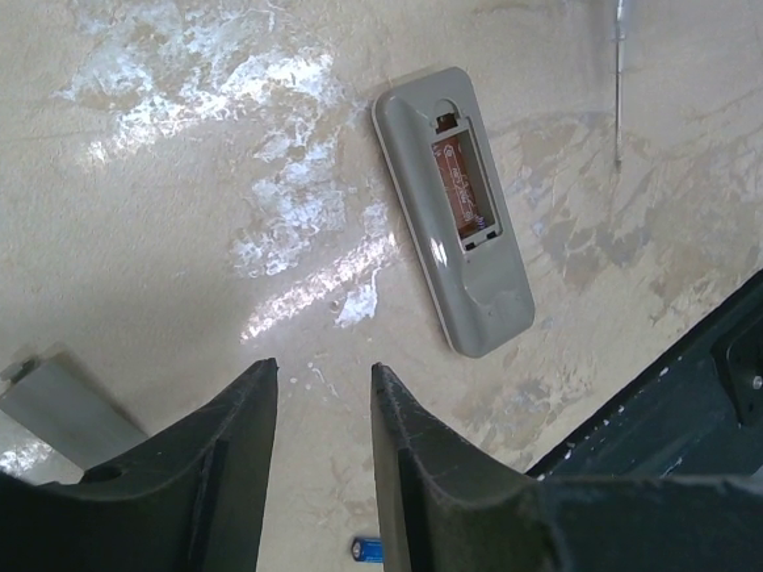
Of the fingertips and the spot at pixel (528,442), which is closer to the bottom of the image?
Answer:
The spot at pixel (528,442).
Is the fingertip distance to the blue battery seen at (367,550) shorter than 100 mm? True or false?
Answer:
False.
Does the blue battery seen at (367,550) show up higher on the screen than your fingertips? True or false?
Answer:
False.
